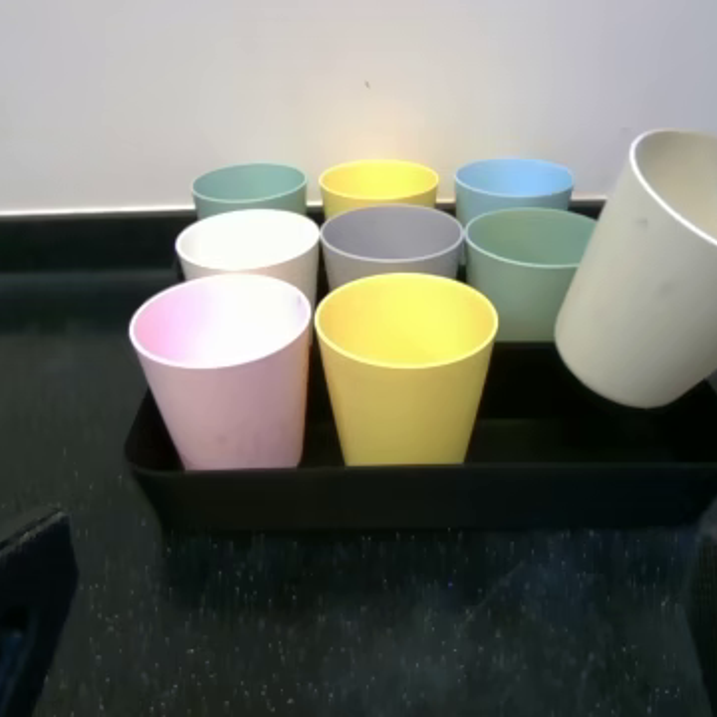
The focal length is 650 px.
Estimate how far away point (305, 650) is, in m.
0.257
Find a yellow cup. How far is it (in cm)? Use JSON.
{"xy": [407, 325], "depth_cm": 33.5}
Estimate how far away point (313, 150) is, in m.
0.550
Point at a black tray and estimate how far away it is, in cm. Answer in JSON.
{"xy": [654, 477], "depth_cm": 28.0}
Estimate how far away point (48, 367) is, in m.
0.436
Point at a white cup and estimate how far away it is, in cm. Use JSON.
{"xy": [700, 271], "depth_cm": 20.1}
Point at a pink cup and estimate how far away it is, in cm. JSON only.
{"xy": [226, 317], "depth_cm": 32.9}
